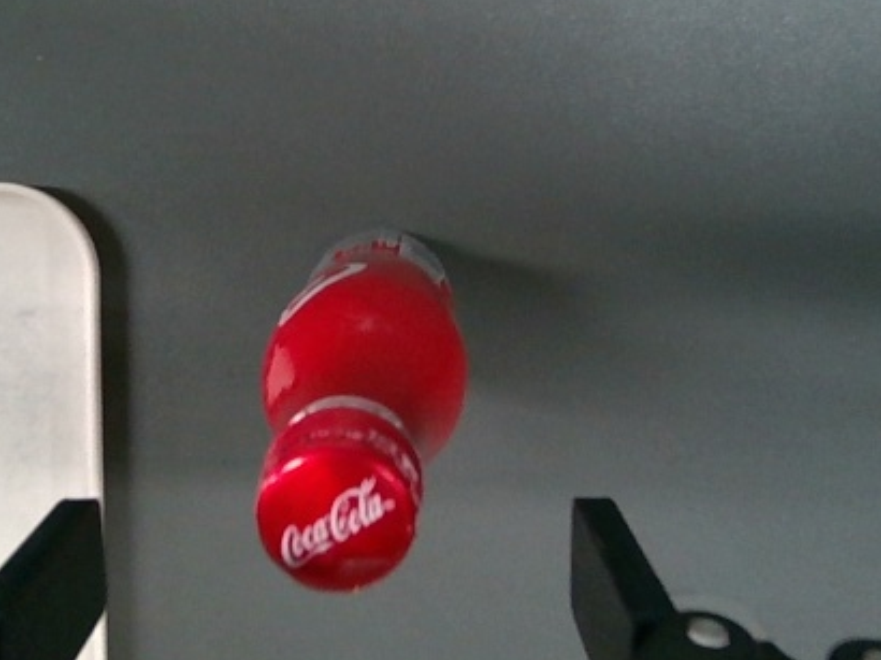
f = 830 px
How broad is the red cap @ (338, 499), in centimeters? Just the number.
2.8
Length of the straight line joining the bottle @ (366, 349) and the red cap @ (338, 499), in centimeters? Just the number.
4.7
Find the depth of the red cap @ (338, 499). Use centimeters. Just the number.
13.7
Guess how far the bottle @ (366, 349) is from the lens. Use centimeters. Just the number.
18.0
